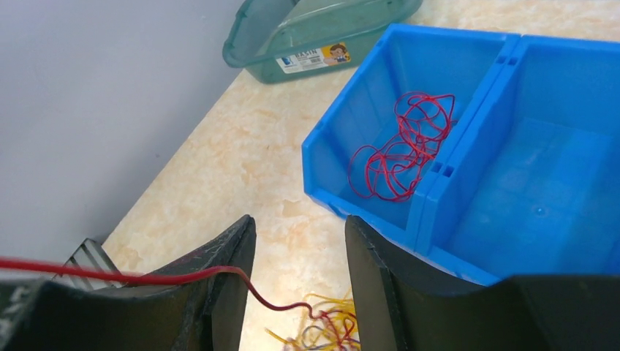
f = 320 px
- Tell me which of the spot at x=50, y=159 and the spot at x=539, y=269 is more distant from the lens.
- the spot at x=50, y=159
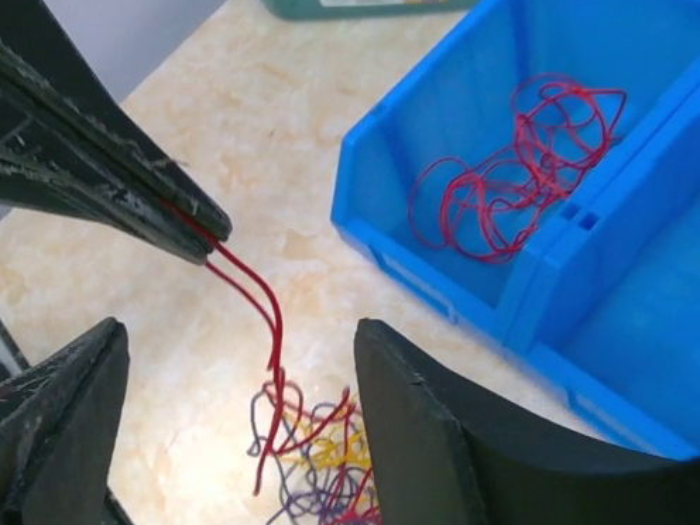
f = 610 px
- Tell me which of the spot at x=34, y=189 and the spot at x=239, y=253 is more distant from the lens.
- the spot at x=239, y=253
